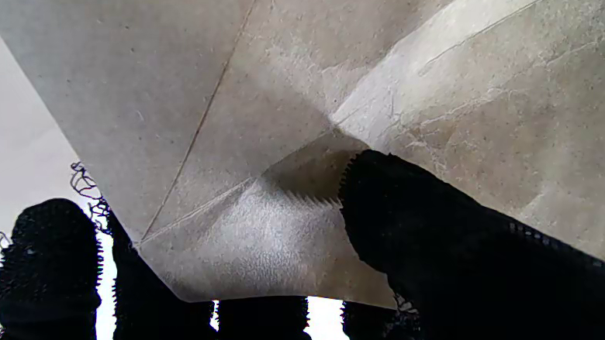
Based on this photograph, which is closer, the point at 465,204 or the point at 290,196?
the point at 465,204

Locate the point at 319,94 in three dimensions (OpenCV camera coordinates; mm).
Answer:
(4, -17, 97)

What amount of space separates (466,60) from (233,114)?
0.206ft

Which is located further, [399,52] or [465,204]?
[399,52]

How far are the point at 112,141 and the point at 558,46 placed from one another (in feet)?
0.387

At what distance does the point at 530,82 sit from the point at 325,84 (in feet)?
0.205

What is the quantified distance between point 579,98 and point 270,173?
9.4 cm

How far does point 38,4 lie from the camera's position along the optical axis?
0.281 ft

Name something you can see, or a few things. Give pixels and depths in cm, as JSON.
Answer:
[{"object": "creased envelope", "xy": [329, 59], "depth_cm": 9.6}]

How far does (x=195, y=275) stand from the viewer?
0.095 meters

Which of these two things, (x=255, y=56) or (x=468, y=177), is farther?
(x=468, y=177)

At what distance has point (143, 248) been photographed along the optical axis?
0.091 meters

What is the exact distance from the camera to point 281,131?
95 mm

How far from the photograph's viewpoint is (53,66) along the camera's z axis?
86mm

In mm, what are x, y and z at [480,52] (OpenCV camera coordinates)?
(46, -30, 114)

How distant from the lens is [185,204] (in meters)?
0.092

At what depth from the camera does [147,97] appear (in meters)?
0.086

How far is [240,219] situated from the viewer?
9.6cm
